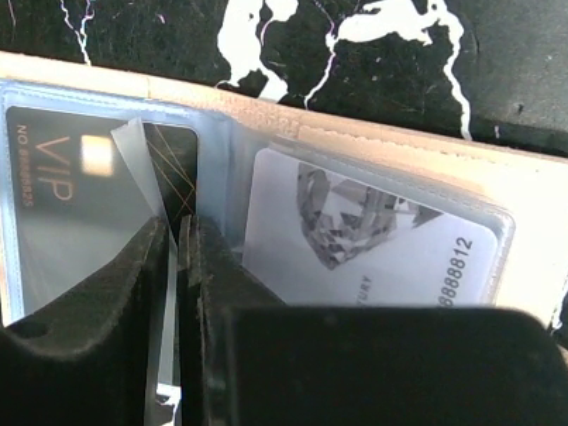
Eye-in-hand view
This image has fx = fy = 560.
The tan wallet at 548,193 is positioned to the gripper's right.
The image puts the tan wallet at 548,193 at a depth of 0.111 meters.
From the fingertips, the distance to the pale VIP card at 336,241 comes to 0.044 meters.
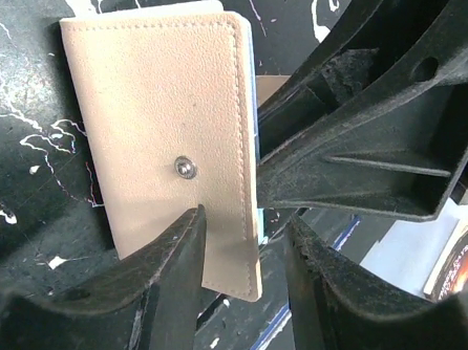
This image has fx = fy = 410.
The small cream folding wallet at 164,73 is positioned to the gripper's left.
The image puts the small cream folding wallet at 164,73 at a depth of 0.134 meters.
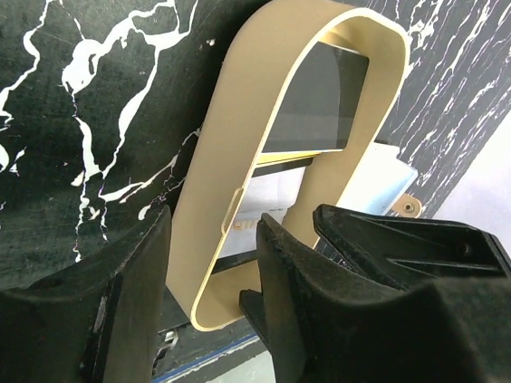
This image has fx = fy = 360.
The tan card holder tray at 265,52 is positioned to the gripper's right.
The image puts the tan card holder tray at 265,52 at a depth of 0.138 meters.
